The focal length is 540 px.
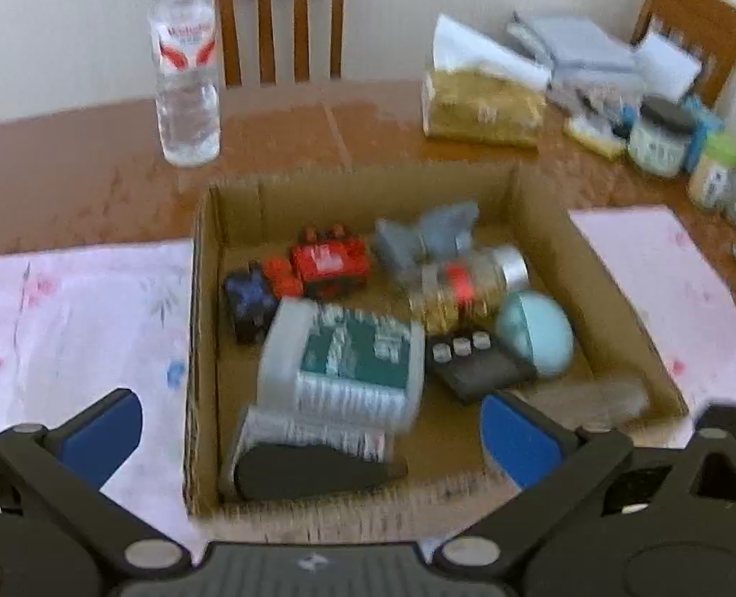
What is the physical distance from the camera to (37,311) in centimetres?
35.1

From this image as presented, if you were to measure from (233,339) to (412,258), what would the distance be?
129mm

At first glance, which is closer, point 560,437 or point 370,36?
point 560,437

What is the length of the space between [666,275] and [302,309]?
0.34 meters

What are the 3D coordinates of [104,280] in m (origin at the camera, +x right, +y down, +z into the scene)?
(-0.202, -0.013, 0.380)

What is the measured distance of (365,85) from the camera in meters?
0.65

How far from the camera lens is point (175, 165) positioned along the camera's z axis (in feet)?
1.64

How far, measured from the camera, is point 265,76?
3.865ft

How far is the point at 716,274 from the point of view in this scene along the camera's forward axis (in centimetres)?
44.4

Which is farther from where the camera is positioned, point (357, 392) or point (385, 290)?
point (385, 290)

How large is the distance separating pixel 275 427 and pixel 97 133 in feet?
1.46

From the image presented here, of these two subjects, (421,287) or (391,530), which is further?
(421,287)

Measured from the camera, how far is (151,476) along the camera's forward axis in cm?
28.1

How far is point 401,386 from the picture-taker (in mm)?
265

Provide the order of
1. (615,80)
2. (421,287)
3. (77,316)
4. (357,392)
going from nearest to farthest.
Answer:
(357,392), (421,287), (77,316), (615,80)

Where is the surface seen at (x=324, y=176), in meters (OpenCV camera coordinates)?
(-0.031, -0.088, 0.382)

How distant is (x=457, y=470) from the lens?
0.29 m

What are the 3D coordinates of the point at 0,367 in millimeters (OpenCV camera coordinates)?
(-255, 53, 313)

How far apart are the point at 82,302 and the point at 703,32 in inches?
56.94

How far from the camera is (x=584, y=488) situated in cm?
7.7

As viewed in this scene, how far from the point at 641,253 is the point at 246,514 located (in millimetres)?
412

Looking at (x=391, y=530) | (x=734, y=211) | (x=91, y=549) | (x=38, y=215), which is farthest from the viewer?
(x=734, y=211)

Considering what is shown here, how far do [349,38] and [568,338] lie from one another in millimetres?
1131
